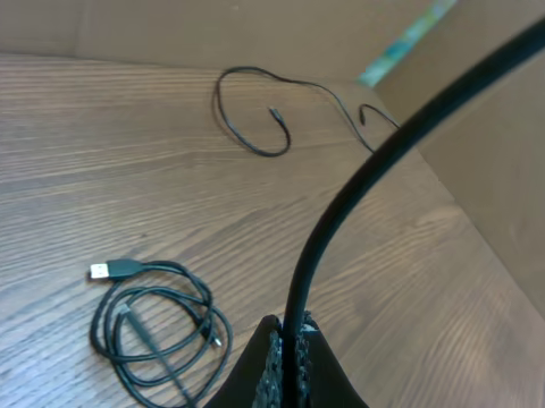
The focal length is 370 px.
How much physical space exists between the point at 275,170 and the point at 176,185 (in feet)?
0.54

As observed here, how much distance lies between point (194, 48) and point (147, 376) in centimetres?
43.7

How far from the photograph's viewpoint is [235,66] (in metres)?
0.62

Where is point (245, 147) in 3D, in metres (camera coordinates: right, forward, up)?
(-0.038, 0.538, 0.081)

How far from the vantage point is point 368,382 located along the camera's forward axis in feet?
1.40

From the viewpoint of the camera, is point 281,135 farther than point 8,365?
Yes

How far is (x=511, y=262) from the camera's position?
0.81 meters

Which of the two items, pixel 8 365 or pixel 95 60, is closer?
pixel 8 365

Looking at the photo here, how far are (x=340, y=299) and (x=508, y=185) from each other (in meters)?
0.56

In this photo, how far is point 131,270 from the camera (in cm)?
33.2

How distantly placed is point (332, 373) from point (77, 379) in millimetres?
285

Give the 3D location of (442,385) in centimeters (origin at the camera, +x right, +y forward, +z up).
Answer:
(23.5, 49.3, -25.2)

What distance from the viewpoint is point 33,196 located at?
1.108 ft

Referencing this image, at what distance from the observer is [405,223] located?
0.68 metres

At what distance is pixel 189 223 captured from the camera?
413mm

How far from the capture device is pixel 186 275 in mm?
357

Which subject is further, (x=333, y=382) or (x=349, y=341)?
(x=349, y=341)

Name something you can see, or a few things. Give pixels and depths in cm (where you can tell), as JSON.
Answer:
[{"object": "loose black cable strand", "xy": [384, 147]}, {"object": "coil", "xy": [157, 329], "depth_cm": 33.2}]
